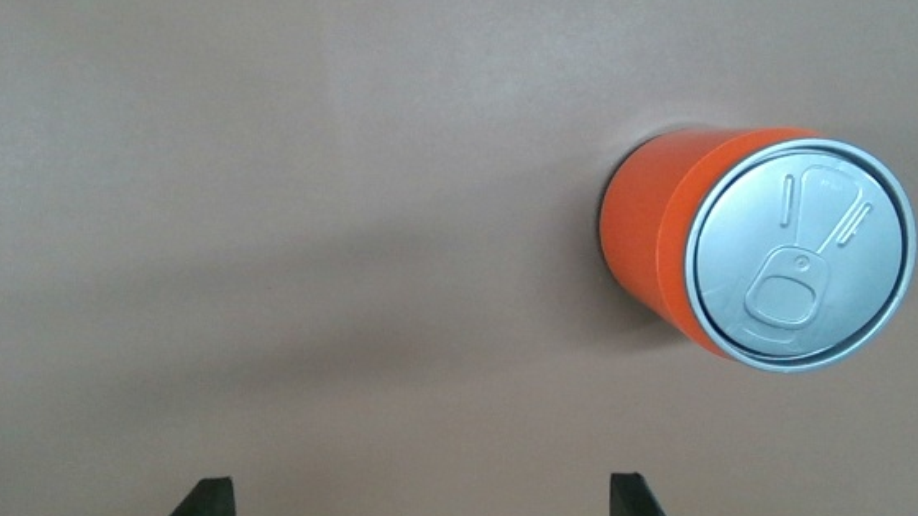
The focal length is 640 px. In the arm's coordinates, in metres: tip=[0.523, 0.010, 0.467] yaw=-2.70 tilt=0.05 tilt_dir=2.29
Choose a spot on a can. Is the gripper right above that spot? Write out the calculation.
Can: at (766, 240)
Where the gripper would land: (442, 233)
Offset right in the image ~ 0.224 m
Offset up in the image ~ 0.019 m
Image right, in the arm's axes = (cos(yaw), sin(yaw)) = (cos(-2.70), sin(-2.70)) = (-0.904, -0.427)
Image up, in the arm's axes = (-sin(yaw), cos(yaw)) = (0.427, -0.904)
Move = offset right * image right + offset up * image up = 0.224 * (-0.904, -0.427) + 0.019 * (0.427, -0.904) = (-0.194, -0.113) m
New position = tip + move = (0.523, 0.010) + (-0.194, -0.113) = (0.329, -0.103) m
Distance to move = sqrt((-0.194)**2 + (-0.113)**2) = 0.225 m
Lined up (within 0.02 m)? 0.225 >= 0.02, so no
